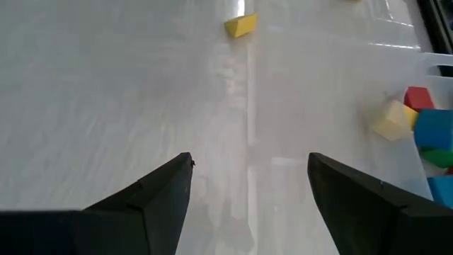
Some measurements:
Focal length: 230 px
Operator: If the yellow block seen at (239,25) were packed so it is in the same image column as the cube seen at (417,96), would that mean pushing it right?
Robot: Yes.
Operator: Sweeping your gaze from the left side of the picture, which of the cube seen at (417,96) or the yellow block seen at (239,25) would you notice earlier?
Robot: The yellow block.
